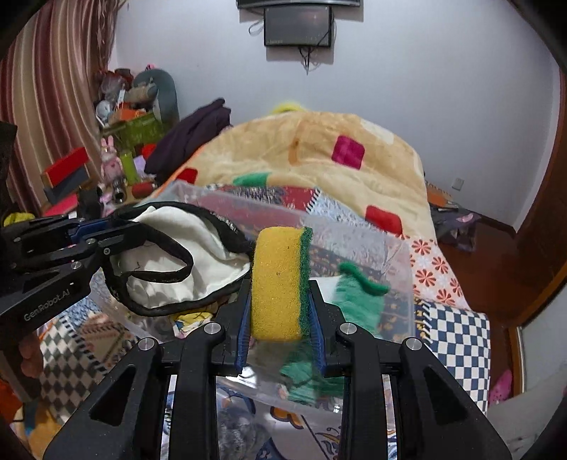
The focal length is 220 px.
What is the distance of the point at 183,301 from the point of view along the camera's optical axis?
143 millimetres

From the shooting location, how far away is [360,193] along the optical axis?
0.466 m

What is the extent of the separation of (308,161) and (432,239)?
364 mm

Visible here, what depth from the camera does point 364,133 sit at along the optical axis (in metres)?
0.545

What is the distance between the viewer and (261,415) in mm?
128

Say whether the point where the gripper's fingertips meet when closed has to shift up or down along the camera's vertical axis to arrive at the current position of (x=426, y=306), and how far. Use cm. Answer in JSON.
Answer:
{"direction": "down", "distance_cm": 5.0}

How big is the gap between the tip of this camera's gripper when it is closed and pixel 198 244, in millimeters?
81

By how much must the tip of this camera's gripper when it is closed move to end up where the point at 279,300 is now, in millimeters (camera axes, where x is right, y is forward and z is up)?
(0, -27, 5)

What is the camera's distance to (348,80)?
101.4 cm

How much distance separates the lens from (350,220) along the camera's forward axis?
1.247ft

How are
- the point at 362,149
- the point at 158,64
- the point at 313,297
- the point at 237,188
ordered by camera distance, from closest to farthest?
the point at 313,297, the point at 237,188, the point at 362,149, the point at 158,64

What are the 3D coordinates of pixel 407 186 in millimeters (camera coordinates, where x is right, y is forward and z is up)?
(361, 521, 134)

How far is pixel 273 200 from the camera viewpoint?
38.2cm

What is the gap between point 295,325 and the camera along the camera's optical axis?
0.320ft

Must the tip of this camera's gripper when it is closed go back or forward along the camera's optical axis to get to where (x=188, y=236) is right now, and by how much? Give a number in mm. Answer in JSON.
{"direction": "forward", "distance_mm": 37}

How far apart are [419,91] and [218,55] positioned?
130.8 cm

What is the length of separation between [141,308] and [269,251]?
10.7 cm

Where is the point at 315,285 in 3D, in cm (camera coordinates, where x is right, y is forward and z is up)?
(2.0, 10.9, -2.6)

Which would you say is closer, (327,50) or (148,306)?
(148,306)

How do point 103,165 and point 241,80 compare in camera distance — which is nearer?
point 103,165

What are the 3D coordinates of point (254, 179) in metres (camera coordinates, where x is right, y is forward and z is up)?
(-0.051, 0.475, 0.123)

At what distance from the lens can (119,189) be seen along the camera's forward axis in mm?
764

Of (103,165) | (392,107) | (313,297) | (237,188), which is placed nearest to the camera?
(313,297)

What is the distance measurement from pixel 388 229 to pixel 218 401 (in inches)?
16.04

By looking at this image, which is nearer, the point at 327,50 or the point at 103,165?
the point at 103,165

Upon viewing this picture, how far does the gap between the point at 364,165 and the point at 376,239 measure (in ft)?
1.394

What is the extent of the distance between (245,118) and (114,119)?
3.164 feet
